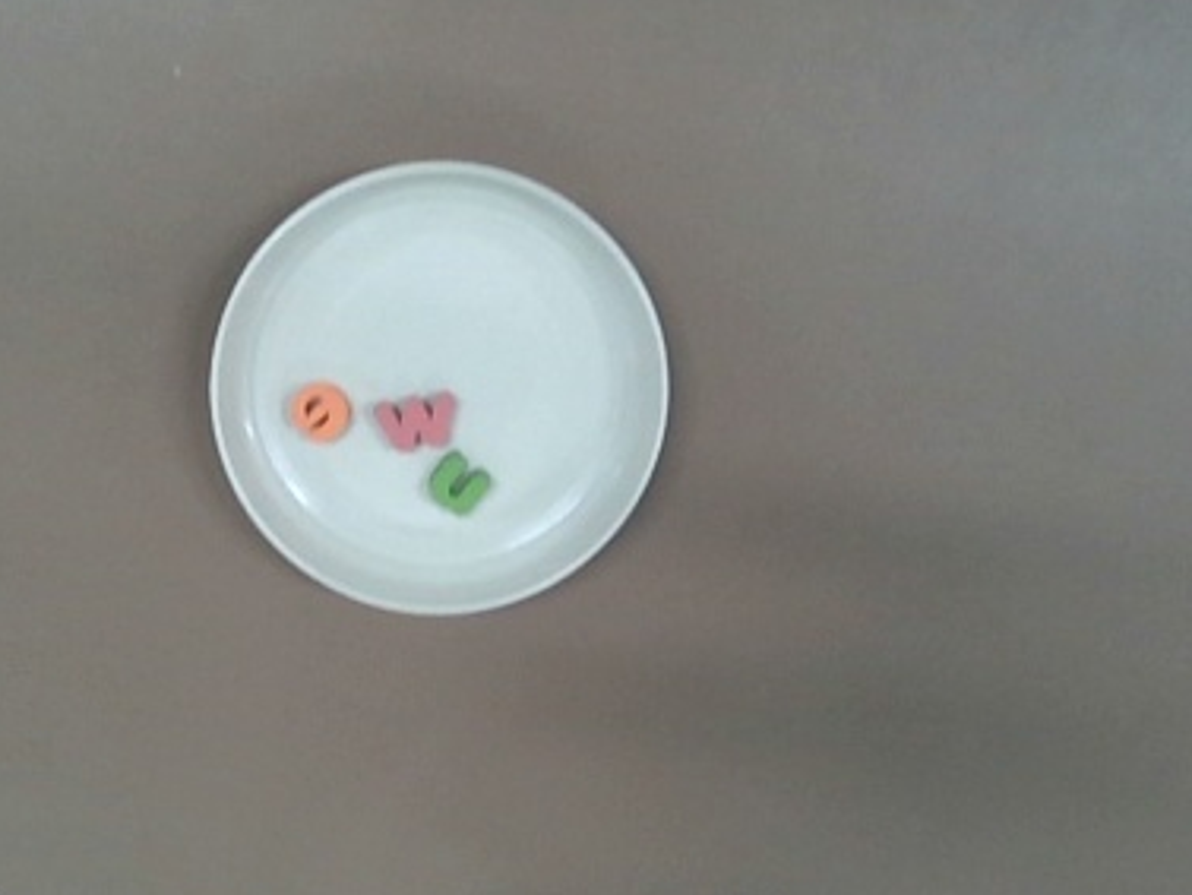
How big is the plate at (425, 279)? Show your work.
Real size ≈ 19.6 cm
Opposite edges: (213, 387), (665, 387)
Apparent size = 665 - 213 = 452 px
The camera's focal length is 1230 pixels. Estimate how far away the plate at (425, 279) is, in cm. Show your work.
Depth = focal length · real size / apparent size = 1230 · 19.6 / 452 = 53.3 cm
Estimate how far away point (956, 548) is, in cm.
57.3
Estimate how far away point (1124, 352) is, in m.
0.549
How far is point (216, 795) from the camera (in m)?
0.607
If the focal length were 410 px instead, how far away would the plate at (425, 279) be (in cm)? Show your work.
Depth = focal length · real size / apparent size = 410 · 19.6 / 452 = 17.8 cm
